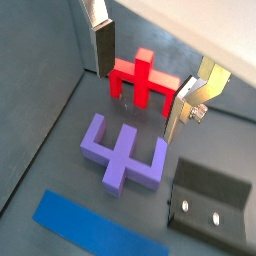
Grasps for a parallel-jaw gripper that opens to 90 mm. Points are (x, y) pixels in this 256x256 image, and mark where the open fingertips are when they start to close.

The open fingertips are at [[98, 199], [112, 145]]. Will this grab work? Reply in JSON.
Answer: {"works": true}

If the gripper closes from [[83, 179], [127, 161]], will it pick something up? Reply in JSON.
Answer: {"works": false, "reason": "finger_hits_object"}

